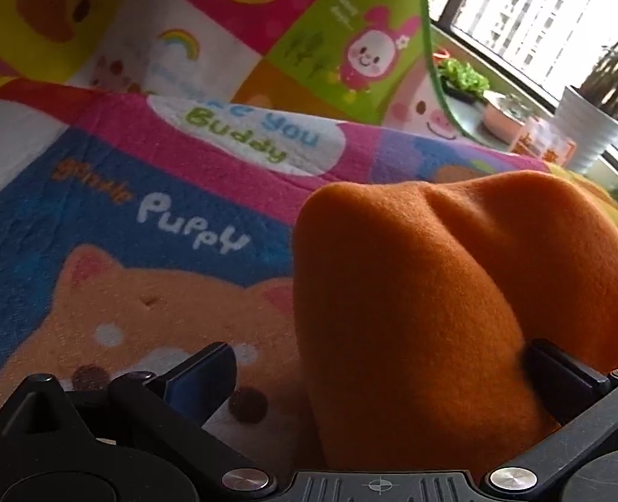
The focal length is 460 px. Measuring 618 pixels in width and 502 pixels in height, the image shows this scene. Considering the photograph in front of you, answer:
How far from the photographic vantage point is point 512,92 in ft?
7.211

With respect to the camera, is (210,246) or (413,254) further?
(210,246)

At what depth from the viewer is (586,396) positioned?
9.2cm

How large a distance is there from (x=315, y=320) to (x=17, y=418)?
8.8cm

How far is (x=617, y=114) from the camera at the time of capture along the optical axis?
1.499m

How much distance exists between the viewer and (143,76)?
1.596 ft

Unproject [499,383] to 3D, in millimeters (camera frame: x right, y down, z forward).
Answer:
(52, 38, 116)

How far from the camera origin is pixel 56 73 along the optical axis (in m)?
0.468

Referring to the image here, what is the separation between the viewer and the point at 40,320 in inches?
6.85

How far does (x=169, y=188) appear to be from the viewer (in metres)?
0.256

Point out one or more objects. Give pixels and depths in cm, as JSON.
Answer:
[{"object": "colourful cartoon play mat", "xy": [92, 226], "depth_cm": 22.0}, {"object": "orange fleece garment", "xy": [438, 299], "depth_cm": 12.4}, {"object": "palm", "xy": [590, 128], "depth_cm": 150.9}]

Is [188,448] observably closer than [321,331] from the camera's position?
Yes

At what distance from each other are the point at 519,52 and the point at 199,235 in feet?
8.757

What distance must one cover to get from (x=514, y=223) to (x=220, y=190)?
7.03 inches

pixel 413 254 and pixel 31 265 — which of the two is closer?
pixel 413 254

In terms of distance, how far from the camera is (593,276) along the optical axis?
0.130 meters

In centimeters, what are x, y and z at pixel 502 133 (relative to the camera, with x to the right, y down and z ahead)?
(90.2, -55.7, 196.0)

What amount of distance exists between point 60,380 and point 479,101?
2.458 meters
